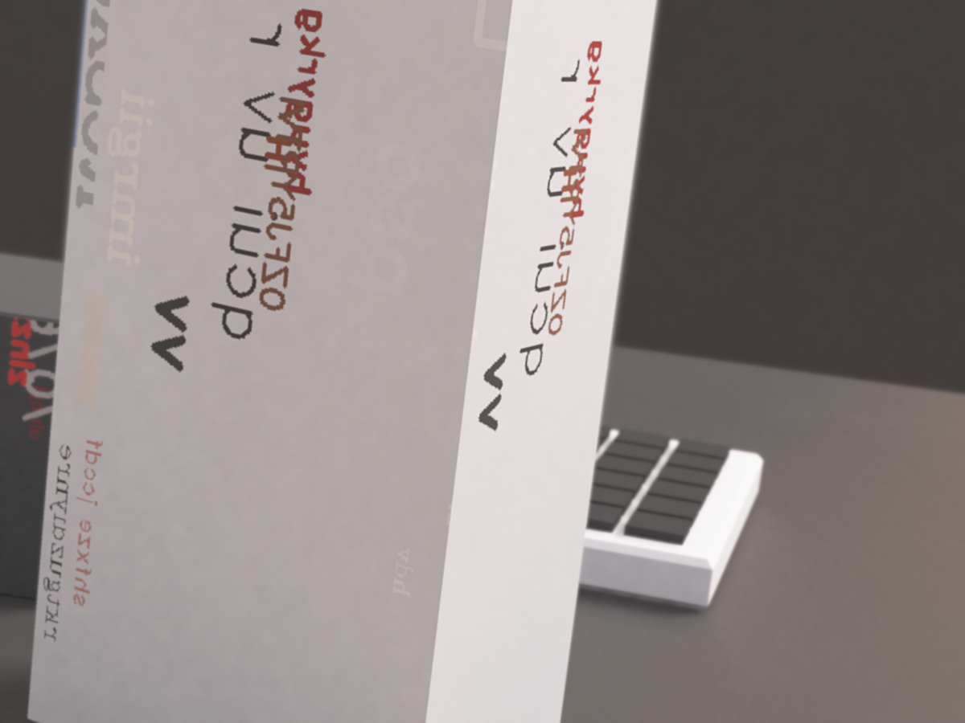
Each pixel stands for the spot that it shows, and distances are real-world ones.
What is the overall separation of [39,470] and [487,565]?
14.7 centimetres

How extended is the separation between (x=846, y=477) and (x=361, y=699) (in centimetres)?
36.1

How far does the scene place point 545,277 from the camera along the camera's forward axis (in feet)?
1.311

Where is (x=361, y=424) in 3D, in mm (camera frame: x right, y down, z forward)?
(-22, 11, 392)

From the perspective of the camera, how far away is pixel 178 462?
0.414 m

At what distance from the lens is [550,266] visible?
40.0cm

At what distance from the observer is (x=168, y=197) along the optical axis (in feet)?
1.335

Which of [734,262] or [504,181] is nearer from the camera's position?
[504,181]

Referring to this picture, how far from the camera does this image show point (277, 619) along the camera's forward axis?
0.407m

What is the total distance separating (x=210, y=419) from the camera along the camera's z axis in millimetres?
409

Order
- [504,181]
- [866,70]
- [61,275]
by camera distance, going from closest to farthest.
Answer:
[504,181] → [61,275] → [866,70]

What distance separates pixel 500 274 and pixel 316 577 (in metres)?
0.067

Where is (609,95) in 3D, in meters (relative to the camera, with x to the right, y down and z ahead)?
(0.024, -0.050, 0.408)

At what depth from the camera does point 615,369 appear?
86.0 centimetres

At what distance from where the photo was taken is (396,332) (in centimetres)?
38.6

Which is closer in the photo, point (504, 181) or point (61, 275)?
point (504, 181)

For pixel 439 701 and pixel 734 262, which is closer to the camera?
pixel 439 701

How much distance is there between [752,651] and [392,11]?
0.223 m

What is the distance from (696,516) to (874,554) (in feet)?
0.236

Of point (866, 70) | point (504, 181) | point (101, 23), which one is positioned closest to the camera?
point (504, 181)

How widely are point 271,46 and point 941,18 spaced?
0.782m

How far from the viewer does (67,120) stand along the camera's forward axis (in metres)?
1.175

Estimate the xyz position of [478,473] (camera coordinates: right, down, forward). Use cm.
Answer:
(-0.1, 2.0, 39.2)
